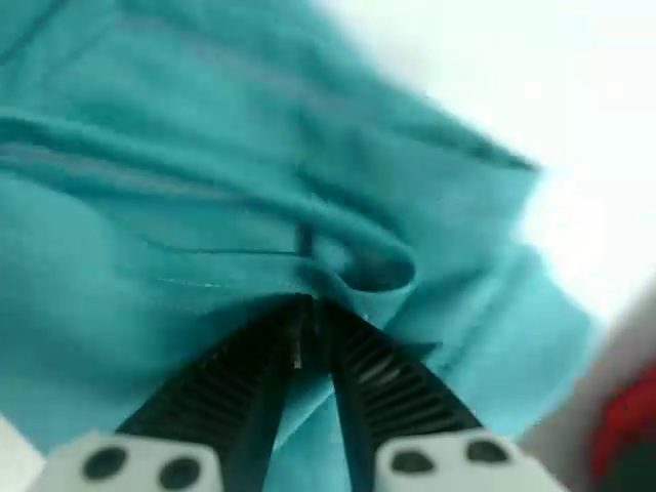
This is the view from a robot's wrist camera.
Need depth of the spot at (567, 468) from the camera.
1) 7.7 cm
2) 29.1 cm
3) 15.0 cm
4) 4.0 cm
3
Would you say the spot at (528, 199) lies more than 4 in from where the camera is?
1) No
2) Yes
2
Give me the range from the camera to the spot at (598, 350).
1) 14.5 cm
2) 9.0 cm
1
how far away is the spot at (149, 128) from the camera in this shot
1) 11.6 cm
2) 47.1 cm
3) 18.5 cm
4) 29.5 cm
1
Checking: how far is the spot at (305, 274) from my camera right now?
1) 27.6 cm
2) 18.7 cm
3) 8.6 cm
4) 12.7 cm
4
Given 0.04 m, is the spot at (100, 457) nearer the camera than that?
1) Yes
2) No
2
